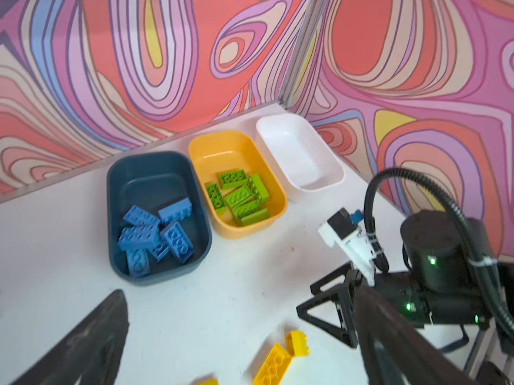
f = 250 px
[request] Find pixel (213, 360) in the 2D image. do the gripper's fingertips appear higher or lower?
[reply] Higher.
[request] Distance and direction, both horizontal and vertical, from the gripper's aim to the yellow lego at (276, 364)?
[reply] Right by 6.1 cm / down by 33.4 cm.
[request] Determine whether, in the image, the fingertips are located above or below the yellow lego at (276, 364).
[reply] Above.
